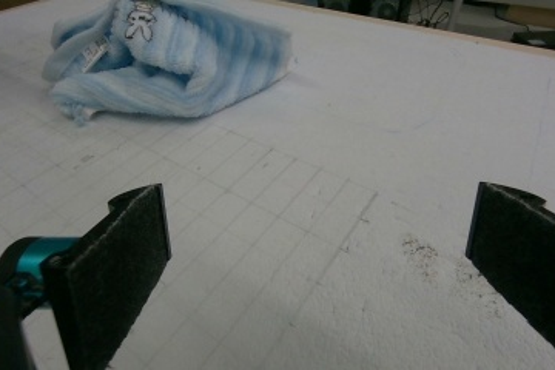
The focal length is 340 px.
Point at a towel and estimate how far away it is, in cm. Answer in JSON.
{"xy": [167, 57], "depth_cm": 23.9}
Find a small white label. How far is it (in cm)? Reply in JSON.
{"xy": [94, 50], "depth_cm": 26.6}
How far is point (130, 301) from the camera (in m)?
0.07
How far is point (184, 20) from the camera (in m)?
0.25
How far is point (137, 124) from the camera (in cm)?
26.2
